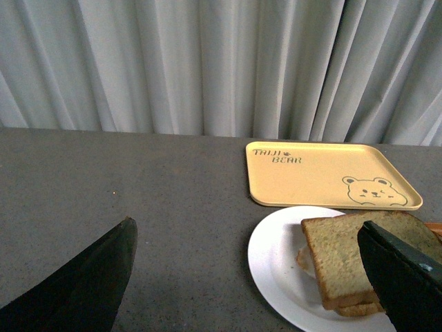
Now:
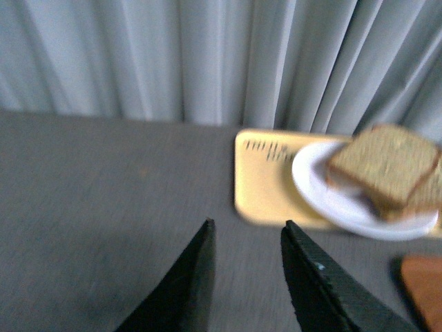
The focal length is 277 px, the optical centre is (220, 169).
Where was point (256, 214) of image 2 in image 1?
[267, 198]
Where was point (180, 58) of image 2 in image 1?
[202, 84]
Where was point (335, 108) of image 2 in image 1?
[328, 119]
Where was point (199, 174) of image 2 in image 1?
[219, 172]
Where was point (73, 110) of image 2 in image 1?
[116, 127]
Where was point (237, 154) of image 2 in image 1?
[249, 157]
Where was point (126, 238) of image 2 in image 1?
[167, 213]
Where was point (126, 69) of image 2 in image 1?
[160, 93]
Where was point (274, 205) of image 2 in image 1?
[279, 192]
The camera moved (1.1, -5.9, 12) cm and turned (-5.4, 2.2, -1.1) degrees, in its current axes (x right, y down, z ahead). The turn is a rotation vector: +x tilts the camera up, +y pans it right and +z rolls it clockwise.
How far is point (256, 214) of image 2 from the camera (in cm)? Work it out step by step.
Same point in image 1: (267, 198)
Lens distortion: small
With the camera's turn undone = (267, 198) rotated by (5.4, -2.2, 1.1) degrees = (256, 172)
Shift in y = 172 - 214 = -42 px
Pixels from centre = 172 - 169 = 3 px
Depth = (focal length * move down - pixels from centre * move ahead) / shift = (277 * (-5.9) - 3 * 12) / (-42) = (-1634.3 - 36) / (-42) = -1670.3 / (-42) = 39.8 cm
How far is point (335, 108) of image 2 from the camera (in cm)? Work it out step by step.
Same point in image 1: (328, 119)
Lens distortion: small
With the camera's turn undone = (328, 119) rotated by (5.4, -2.2, 1.1) degrees = (319, 94)
Shift in x = 319 - 335 = -16 px
Pixels from centre = 319 - 220 = 99 px
Depth = (focal length * move right - pixels from centre * move ahead) / shift = (277 * 1.1 - 99 * 12) / (-16) = (304.7 - 1188) / (-16) = -883.3 / (-16) = 55.2 cm
